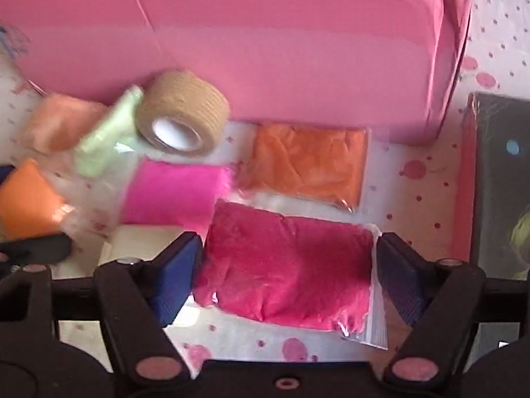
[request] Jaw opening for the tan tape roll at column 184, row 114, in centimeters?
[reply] 4.6 centimeters
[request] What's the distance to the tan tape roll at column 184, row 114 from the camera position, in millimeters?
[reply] 212 millimeters
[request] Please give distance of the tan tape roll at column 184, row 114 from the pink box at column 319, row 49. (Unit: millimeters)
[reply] 75 millimeters
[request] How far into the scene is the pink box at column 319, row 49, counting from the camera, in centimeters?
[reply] 18.7 centimeters
